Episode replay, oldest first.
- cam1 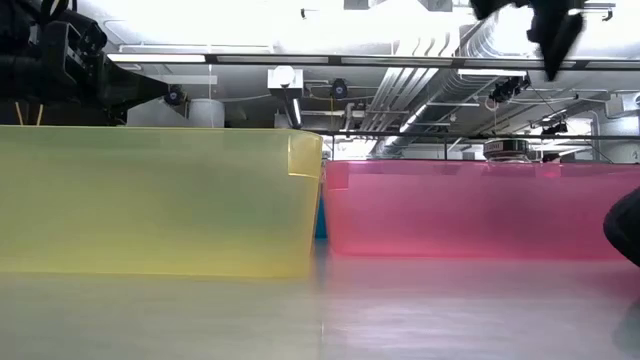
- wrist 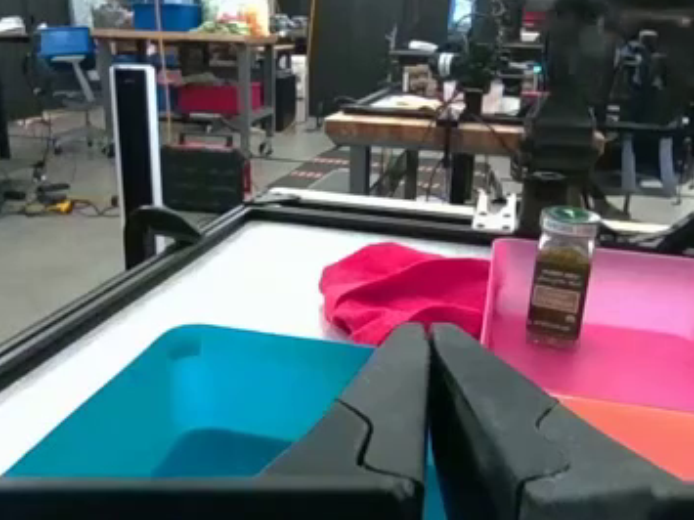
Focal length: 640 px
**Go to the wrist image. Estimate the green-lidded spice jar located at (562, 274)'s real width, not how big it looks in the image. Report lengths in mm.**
40

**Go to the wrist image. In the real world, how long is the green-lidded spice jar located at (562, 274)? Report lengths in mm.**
112

